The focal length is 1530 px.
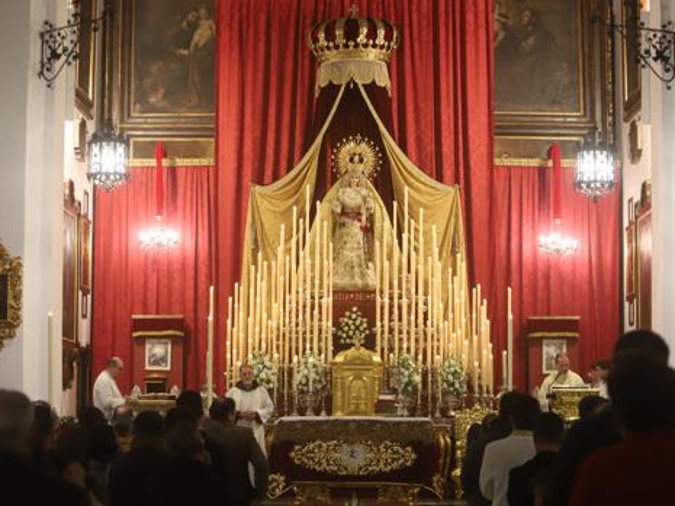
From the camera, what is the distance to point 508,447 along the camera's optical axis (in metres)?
9.94

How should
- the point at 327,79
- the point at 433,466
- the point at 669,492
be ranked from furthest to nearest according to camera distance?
1. the point at 327,79
2. the point at 433,466
3. the point at 669,492

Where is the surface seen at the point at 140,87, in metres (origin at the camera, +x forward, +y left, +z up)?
(26.25, 3.38, 2.84)

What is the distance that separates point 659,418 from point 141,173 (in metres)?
21.5

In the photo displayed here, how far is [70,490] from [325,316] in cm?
1657

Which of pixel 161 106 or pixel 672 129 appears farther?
pixel 161 106

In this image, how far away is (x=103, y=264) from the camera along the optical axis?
25493mm

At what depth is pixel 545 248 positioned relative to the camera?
2555cm

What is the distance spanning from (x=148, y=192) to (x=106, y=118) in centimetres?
149

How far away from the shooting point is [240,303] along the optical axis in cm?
2244

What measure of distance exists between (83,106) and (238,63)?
8.62ft

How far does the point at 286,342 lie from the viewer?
21356 millimetres

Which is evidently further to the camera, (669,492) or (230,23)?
(230,23)

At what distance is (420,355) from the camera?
21064mm

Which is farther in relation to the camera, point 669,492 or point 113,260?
point 113,260

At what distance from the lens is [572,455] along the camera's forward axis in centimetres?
677

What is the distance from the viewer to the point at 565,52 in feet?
86.4

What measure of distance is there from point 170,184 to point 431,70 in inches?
188

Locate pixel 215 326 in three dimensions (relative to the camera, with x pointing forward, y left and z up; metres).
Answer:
(24.73, 1.97, -1.20)

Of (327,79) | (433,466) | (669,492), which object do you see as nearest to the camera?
(669,492)

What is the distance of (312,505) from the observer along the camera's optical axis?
18.4 meters

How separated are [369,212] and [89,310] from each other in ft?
17.2

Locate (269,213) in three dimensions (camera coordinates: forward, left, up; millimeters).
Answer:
(24001, 1070, 615)
